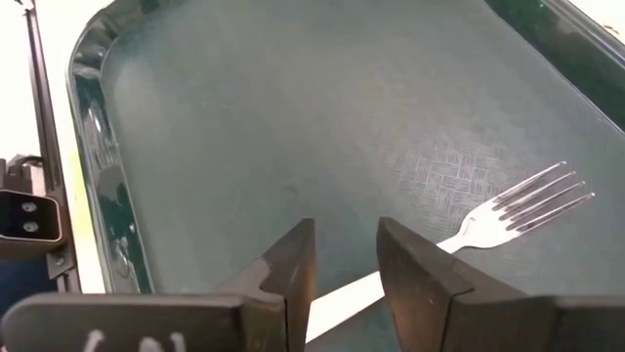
<question>Could you tell me the side and height adjustment to line the gripper up with the tray near (274, 111), in millimeters?</question>
<answer>left: 44 millimetres / up: 16 millimetres</answer>
<question>Tell me the gap between the fingertips and the fork near (495, 223). (in millimeters)</question>
<answer>~122 millimetres</answer>
<question>The tray near (274, 111): how far in front of the fingers, along the direction the hand points, in millimeters?</question>
<answer>~164 millimetres</answer>
